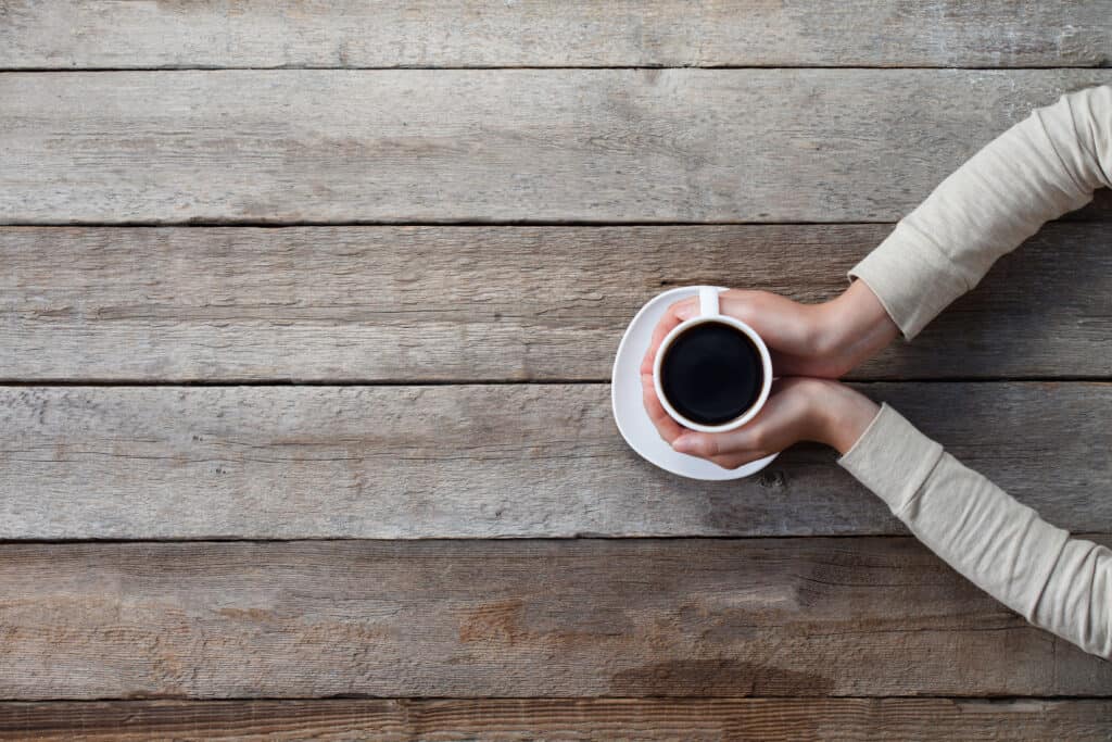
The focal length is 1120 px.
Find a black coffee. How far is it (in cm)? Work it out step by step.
Position in the image: (711, 373)
Opposite edges: (664, 395), (758, 351)
Span in pixels = √((758 − 664)² + (395 − 351)²) = 104 px
Physical span ≈ 7.4 cm
Distance from the camera = focal length × physical span ÷ span in pixels = 1120 × 7.4 ÷ 104 = 79.7 cm
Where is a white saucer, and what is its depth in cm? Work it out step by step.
Position in the image: (635, 406)
Opposite edges: (631, 324), (691, 477)
Span in pixels = √((691 − 631)² + (477 − 324)²) = 164 px
Physical span ≈ 12.9 cm
Distance from the camera = focal length × physical span ÷ span in pixels = 1120 × 12.9 ÷ 164 = 88.1 cm
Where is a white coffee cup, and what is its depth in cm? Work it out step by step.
Position in the image: (736, 324)
Opposite edges: (705, 286), (721, 431)
Span in pixels = √((721 − 705)² + (431 − 286)²) = 146 px
Physical span ≈ 10.4 cm
Distance from the camera = focal length × physical span ÷ span in pixels = 1120 × 10.4 ÷ 146 = 79.8 cm
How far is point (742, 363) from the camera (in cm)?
79.3
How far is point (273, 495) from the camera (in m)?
0.92
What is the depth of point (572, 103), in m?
0.93
